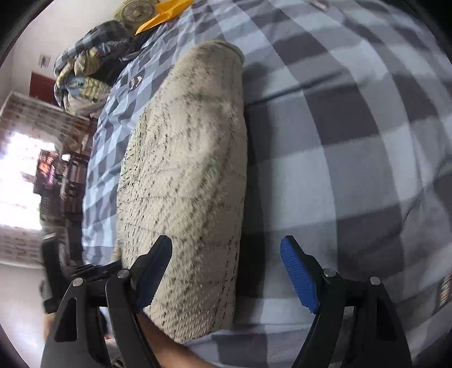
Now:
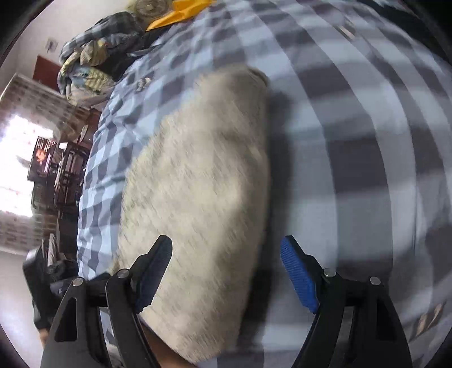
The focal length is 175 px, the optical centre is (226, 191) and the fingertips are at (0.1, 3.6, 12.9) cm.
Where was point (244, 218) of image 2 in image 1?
[218, 167]
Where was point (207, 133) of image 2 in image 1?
[180, 99]
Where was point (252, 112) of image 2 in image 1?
[224, 76]
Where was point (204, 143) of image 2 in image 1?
[178, 108]
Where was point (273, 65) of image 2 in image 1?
[251, 43]
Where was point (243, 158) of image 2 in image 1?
[215, 114]
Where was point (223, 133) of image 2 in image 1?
[194, 95]
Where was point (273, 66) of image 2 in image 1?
[251, 44]
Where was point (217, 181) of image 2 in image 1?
[191, 138]
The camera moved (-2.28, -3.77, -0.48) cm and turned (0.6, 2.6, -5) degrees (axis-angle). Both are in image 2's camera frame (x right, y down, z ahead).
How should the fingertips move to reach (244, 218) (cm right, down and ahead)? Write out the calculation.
Match in image 1: (218, 167)
Lens distortion: small
With the camera's turn undone = (218, 167) rotated by (-0.6, -2.6, 5) degrees = (212, 168)
Parallax in y = 168 - 218 = -50 px
Pixels from centre = 168 - 191 = -23 px
Depth = (focal length * move down - pixels from centre * move ahead) / parallax = (175 * (-3.77) - (-23) * (-0.48)) / (-50) = (-659.75 - 11.04) / (-50) = -670.79 / (-50) = 13.4 cm
Right of the camera = (x - centre x) * depth / focal length = (244 - 226) * 13.4 / 175 = 1.4 cm
Down from the camera = (y - centre y) * depth / focal length = (218 - 191) * 13.4 / 175 = 2.1 cm
Offset = (right, down, depth) - fingertips = (1.4, 2.1, 13.4) - (0.1, 3.6, 12.9) = (1.3, -1.5, 0.5) cm
Would the fingertips close on that exact spot? maybe
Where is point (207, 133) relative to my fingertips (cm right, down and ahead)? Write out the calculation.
Match in image 1: (180, 99)
Lens distortion: too large to triangulate
Depth by eye ~ 15.9 cm
Right of the camera ~ -1.8 cm
Down from the camera ~ -5.5 cm
Offset = (right, down, depth) - fingertips = (-1.8, -5.5, 15.9) - (0.1, 3.6, 12.9) = (-1.9, -9.1, 3.0) cm
Would the fingertips close on that exact spot? no
